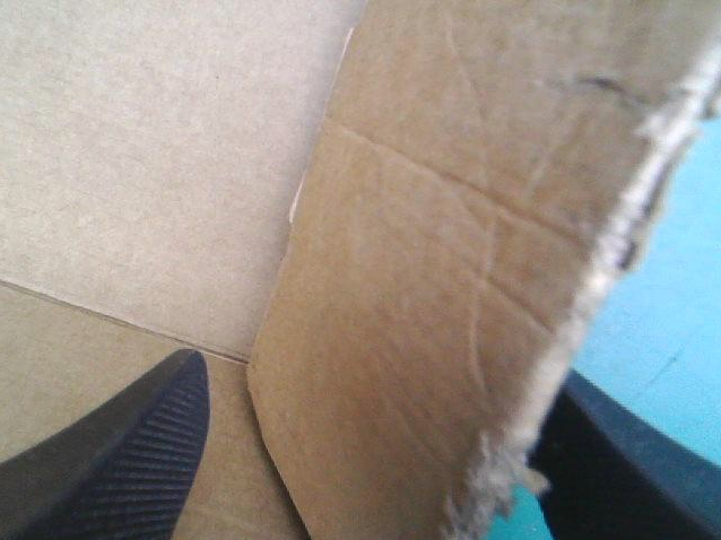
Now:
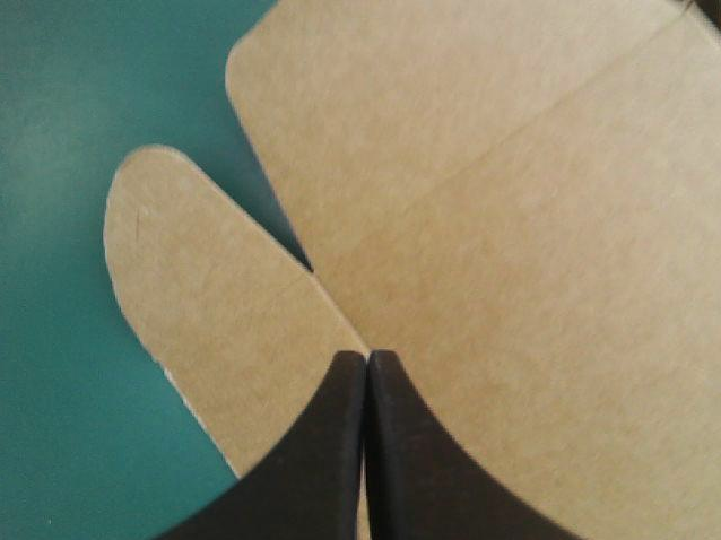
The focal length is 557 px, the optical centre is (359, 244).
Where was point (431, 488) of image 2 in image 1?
on the gripper
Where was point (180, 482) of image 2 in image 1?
out of view
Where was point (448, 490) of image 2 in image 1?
on the gripper
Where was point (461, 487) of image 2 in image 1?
on the gripper
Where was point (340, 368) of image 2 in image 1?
on the gripper
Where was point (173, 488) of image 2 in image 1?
out of view
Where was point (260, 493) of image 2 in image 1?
on the gripper
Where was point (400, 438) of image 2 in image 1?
on the gripper
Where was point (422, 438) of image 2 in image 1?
on the gripper
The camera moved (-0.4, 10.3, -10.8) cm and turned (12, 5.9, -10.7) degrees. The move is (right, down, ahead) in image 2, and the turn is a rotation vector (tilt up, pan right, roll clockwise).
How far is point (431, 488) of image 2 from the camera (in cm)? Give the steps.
Same point in image 1: it moves with the camera, so can't triangulate
Depth by eye ≈ 7.1 cm
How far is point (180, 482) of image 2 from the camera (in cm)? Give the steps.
Same point in image 1: out of view, so can't triangulate
Depth by eye ≈ 29.4 cm
